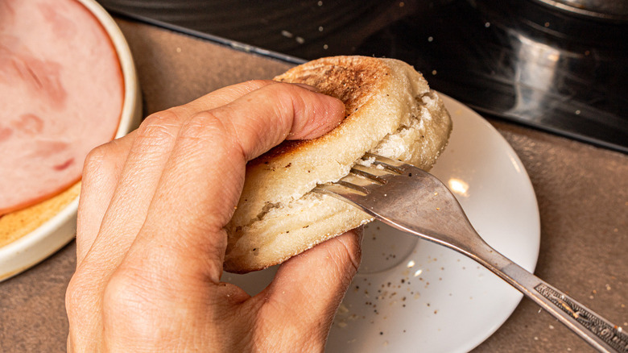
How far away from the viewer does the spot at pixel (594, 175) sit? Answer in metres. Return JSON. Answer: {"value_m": 0.287}
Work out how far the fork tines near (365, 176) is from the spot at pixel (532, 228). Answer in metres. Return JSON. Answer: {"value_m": 0.085}
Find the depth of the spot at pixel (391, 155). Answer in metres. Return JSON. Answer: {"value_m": 0.201}
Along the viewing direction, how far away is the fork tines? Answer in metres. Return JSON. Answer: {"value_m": 0.196}
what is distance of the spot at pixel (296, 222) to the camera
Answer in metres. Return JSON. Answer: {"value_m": 0.197}
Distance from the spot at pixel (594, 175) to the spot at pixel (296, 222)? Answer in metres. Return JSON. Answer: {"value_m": 0.155}
